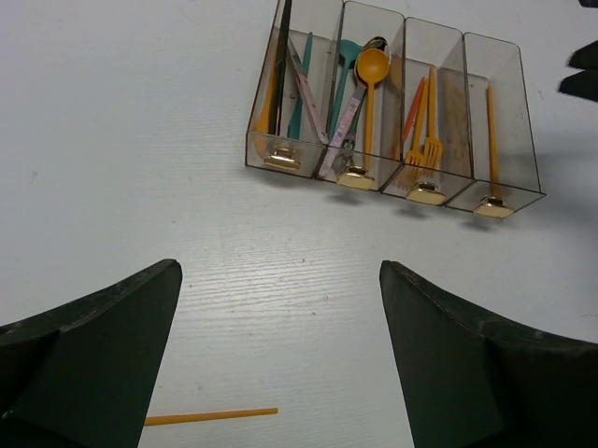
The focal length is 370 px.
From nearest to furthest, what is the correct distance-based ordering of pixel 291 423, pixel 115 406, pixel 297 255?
pixel 115 406
pixel 291 423
pixel 297 255

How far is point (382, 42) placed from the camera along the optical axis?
0.47m

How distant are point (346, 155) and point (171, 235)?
0.633 feet

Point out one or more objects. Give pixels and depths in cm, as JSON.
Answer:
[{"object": "teal spoon", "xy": [348, 53], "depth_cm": 47.6}, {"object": "orange fork", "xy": [433, 141], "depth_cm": 44.4}, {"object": "orange spoon", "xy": [372, 71], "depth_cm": 46.9}]

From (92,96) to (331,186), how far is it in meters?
0.29

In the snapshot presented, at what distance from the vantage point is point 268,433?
1.046 ft

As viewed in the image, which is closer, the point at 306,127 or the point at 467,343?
the point at 467,343

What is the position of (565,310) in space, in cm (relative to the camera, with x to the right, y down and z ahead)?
(30.7, 9.3, 40.7)

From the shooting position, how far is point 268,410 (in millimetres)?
325

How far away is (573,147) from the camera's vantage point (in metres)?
0.50

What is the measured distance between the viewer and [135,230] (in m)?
0.37

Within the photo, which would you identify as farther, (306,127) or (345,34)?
(345,34)

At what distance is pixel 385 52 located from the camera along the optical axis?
1.552 feet

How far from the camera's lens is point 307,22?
483 mm

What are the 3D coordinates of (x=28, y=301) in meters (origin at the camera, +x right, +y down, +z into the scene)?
(-0.238, 0.067, 0.327)

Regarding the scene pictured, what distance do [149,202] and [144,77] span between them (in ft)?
0.54

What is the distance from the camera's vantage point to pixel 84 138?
1.291 feet

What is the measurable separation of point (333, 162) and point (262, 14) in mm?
269
